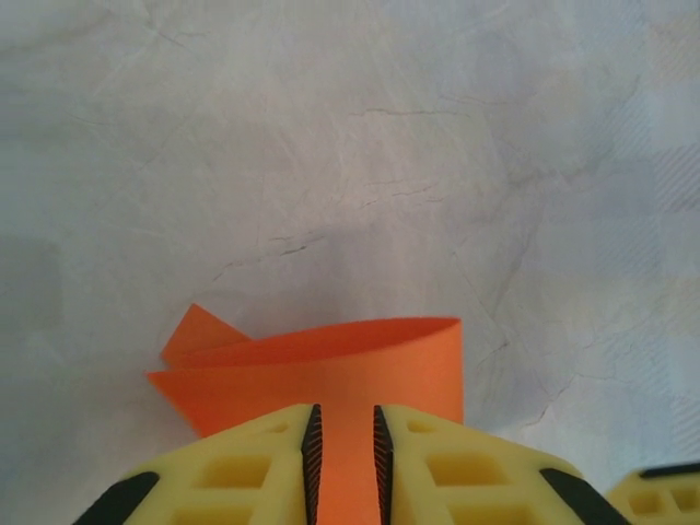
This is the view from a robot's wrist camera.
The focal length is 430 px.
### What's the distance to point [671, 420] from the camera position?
37.0 centimeters

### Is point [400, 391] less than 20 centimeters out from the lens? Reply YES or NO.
YES

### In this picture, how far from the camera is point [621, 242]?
31.5 centimeters

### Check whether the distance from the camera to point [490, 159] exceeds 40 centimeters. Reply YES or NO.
NO

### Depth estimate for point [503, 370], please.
20.6 centimeters

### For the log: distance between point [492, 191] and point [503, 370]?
8.6 centimeters

